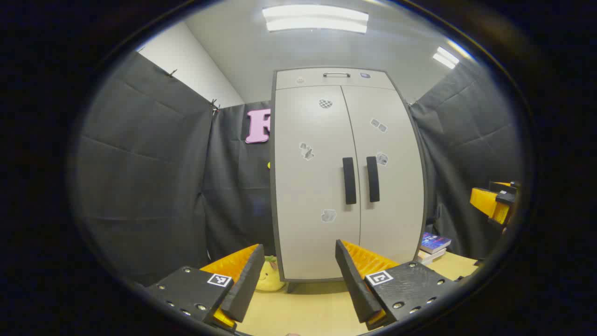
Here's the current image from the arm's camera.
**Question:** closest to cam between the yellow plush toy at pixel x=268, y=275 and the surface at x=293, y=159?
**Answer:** The surface at x=293, y=159.

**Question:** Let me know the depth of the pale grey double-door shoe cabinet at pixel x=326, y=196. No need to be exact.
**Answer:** 17 inches.

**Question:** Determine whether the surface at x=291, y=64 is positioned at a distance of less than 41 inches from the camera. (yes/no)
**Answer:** No.

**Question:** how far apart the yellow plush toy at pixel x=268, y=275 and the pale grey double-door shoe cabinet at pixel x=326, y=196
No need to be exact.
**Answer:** 22 inches.

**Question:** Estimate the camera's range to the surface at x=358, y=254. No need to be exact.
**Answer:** 4 inches.

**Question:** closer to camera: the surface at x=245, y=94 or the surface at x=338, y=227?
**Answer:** The surface at x=338, y=227.

